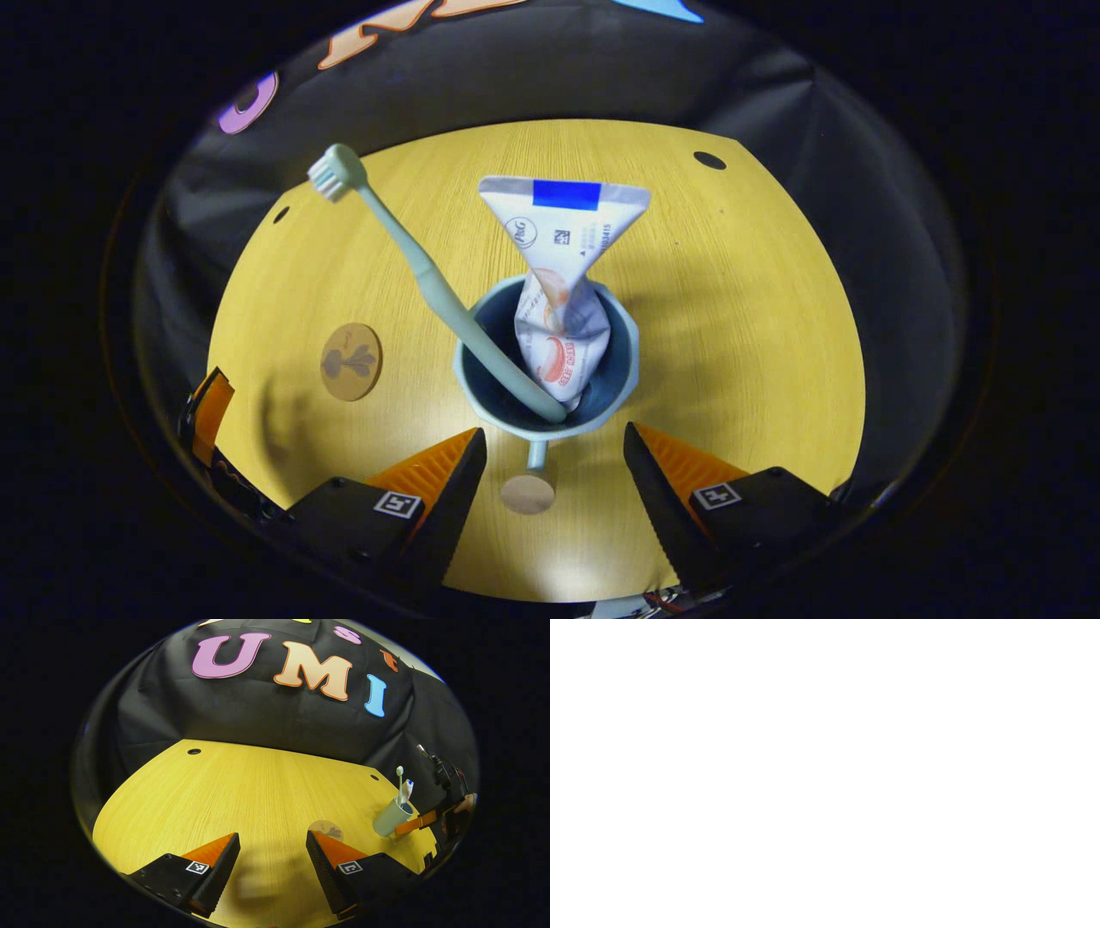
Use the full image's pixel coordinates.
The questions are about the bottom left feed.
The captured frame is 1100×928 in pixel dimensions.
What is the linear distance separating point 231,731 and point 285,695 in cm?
28.2

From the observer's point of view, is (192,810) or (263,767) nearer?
(192,810)

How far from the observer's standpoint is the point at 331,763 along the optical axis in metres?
0.612

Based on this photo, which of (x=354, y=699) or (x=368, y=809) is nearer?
(x=368, y=809)

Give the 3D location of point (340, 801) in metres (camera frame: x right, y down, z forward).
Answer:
(0.196, 0.082, 0.369)

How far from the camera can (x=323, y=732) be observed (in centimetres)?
57.8

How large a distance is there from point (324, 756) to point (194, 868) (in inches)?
27.78

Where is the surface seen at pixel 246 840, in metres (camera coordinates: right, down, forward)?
(-0.048, 0.125, 0.209)

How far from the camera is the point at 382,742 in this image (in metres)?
0.646

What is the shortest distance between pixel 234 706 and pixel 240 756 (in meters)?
0.234

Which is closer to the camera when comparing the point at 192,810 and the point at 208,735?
the point at 192,810

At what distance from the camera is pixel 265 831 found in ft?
0.773

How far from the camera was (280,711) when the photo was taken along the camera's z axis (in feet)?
1.637

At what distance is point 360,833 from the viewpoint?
263 millimetres

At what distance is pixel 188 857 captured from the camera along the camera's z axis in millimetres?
77

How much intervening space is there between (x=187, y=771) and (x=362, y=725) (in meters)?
0.800

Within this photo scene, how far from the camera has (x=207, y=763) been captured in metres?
0.387
